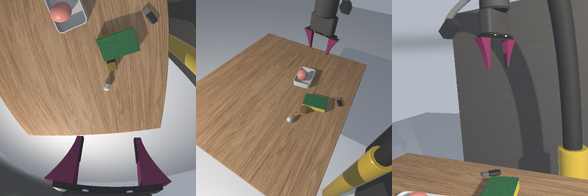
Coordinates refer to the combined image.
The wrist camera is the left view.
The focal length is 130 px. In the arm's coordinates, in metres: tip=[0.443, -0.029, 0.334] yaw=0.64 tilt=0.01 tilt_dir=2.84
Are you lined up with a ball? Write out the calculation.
Ball: at (61, 11)
Going straight down, the gripper lands at: (111, 55)
Gap right in the picture ≈ -0.121 m
Gap up in the picture ≈ 0.124 m
Picture right, in the arm's axes = (cos(yaw), sin(yaw)) = (cos(0.64), sin(0.64)) = (0.802, 0.597)
Picture up, in the arm's axes = (-sin(yaw), cos(yaw)) = (-0.597, 0.802)
Move = gap right · picture right + gap up · picture up = -0.121 · (0.802, 0.597) + 0.124 · (-0.597, 0.802) = (-0.171, 0.027) m
Goal = tip + move = (0.443, -0.029) + (-0.171, 0.027) = (0.272, -0.002) m
Distance to move = √((-0.171)² + 0.027²) = 0.173 m
Lined up (within 0.02 m)? 0.173 ≥ 0.02, so no
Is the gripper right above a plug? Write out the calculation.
Plug: at (149, 15)
Going straight down, the gripper lands at: (111, 55)
Gap right in the picture ≈ 0.096 m
Gap up in the picture ≈ 0.116 m
Picture right, in the arm's axes = (cos(yaw), sin(yaw)) = (cos(0.64), sin(0.64)) = (0.802, 0.597)
Picture up, in the arm's axes = (-sin(yaw), cos(yaw)) = (-0.597, 0.802)
Move = gap right · picture right + gap up · picture up = 0.096 · (0.802, 0.597) + 0.116 · (-0.597, 0.802) = (0.008, 0.150) m
Goal = tip + move = (0.443, -0.029) + (0.008, 0.150) = (0.451, 0.121) m
Distance to move = √(0.008² + 0.150²) = 0.150 m
Lined up (within 0.02 m)? 0.150 ≥ 0.02, so no
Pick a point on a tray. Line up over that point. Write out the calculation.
Tray: at (75, 16)
Going straight down, the gripper lands at: (111, 55)
Gap right in the picture ≈ -0.102 m
Gap up in the picture ≈ 0.107 m
Picture right, in the arm's axes = (cos(yaw), sin(yaw)) = (cos(0.64), sin(0.64)) = (0.802, 0.597)
Picture up, in the arm's axes = (-sin(yaw), cos(yaw)) = (-0.597, 0.802)
Move = gap right · picture right + gap up · picture up = -0.102 · (0.802, 0.597) + 0.107 · (-0.597, 0.802) = (-0.146, 0.025) m
Goal = tip + move = (0.443, -0.029) + (-0.146, 0.025) = (0.297, -0.004) m
Distance to move = √((-0.146)² + 0.025²) = 0.148 m
Lined up before moving (within 0.02 m)? 0.148 ≥ 0.02, so no
